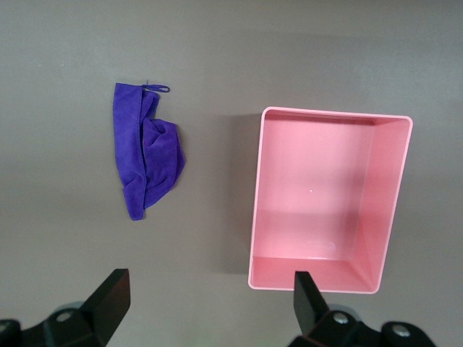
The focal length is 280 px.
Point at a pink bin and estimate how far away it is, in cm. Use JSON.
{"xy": [330, 166], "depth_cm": 54.9}
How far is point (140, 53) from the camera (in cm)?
50.3
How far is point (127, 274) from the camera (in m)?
0.15
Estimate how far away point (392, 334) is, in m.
0.09
